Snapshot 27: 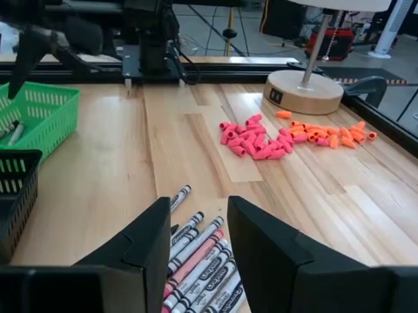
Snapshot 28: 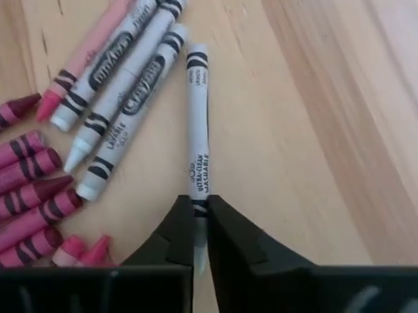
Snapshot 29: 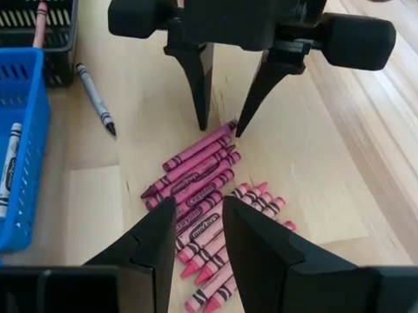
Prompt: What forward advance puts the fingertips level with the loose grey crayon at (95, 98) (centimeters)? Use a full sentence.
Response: The gripper's remaining advance to be level with the loose grey crayon at (95, 98) is 16.5 cm.

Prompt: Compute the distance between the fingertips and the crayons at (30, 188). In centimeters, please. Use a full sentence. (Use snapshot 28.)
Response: Measured at the fingertips, my distance to the crayons at (30, 188) is 6.4 cm.

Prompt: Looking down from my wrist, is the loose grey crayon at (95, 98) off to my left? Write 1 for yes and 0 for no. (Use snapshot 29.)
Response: 1

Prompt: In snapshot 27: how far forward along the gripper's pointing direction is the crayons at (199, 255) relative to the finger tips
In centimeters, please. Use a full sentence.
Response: Counting only the direction the gripper points, the crayons at (199, 255) are ahead of the jaw tips by 10.9 cm.

